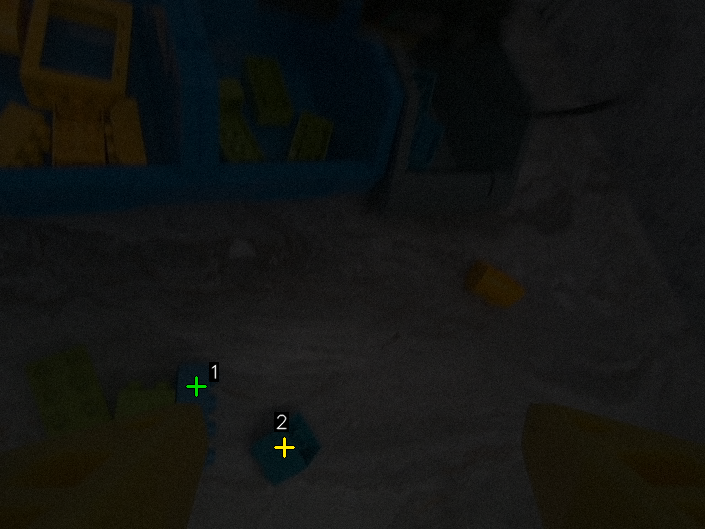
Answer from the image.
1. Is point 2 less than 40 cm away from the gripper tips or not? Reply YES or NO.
YES.
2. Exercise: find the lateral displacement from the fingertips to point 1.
Left 10.4 cm.
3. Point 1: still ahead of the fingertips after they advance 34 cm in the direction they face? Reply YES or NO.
NO.
